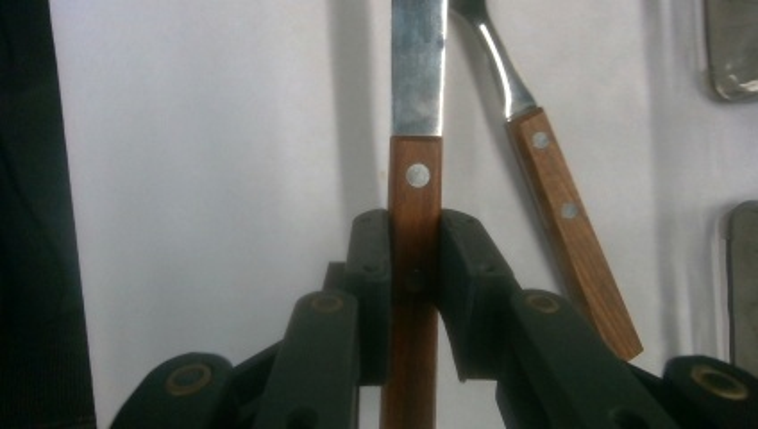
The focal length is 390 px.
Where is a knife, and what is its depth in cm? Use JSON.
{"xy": [412, 188], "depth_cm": 9.0}
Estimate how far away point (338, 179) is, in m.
0.141
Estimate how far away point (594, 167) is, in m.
0.151
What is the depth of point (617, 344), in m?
0.140
